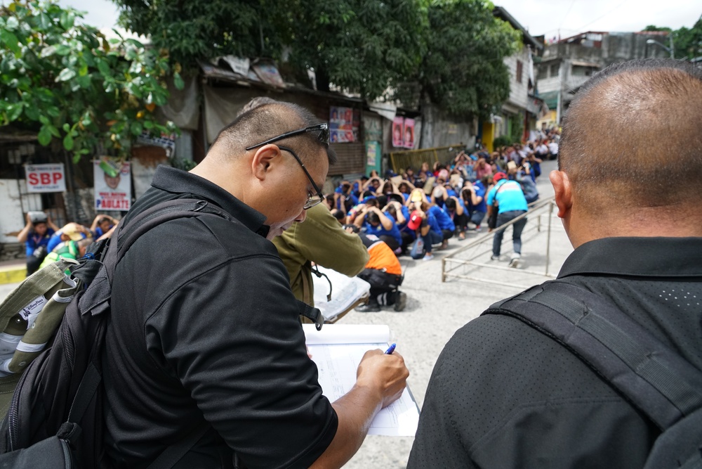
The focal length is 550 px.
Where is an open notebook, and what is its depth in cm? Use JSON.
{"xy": [343, 368], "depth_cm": 110.8}
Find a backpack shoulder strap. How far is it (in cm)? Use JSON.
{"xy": [154, 221], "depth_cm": 84.0}
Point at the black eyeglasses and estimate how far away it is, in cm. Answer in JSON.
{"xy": [319, 137], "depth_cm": 109.4}
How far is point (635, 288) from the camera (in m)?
0.654
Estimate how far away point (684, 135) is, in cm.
68.5
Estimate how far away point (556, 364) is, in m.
0.633
